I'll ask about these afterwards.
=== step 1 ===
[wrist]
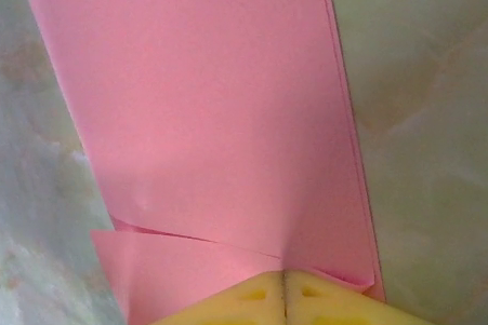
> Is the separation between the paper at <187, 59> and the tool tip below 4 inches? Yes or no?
yes
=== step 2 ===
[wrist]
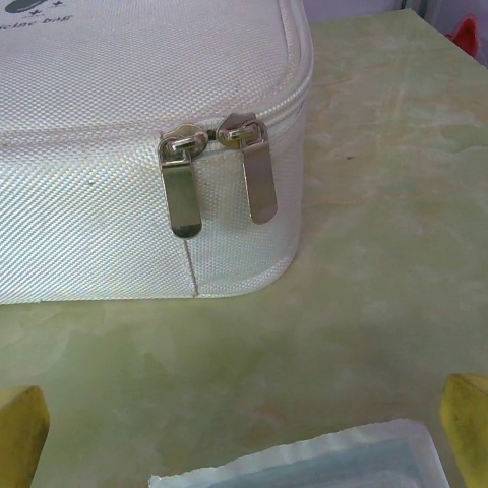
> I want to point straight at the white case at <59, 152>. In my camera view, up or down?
up
